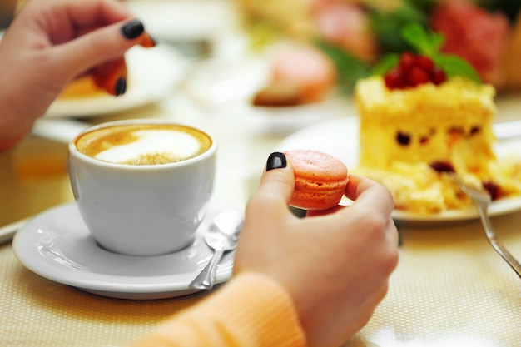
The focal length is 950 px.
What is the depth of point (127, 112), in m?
0.94
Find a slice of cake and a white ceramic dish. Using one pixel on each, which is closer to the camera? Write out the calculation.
Slice of cake: pixel (429, 136), depth ≈ 74.3 cm
White ceramic dish: pixel (107, 269), depth ≈ 57.0 cm
Depths: 57.0 < 74.3
Answer: white ceramic dish
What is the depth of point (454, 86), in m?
0.74
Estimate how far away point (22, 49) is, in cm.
65.9
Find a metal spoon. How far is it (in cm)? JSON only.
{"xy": [220, 245], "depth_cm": 59.4}
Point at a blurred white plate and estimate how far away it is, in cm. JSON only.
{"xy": [240, 90], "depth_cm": 102.0}
